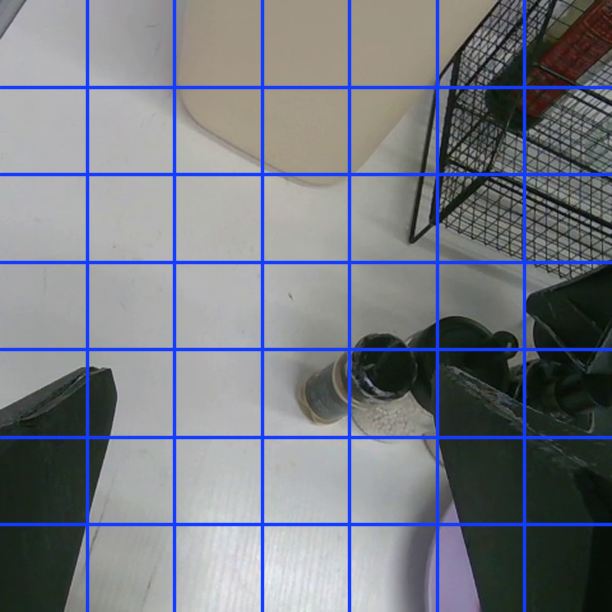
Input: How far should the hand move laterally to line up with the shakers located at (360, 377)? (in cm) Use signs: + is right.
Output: 4.9
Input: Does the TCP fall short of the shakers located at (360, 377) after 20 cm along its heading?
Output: No.
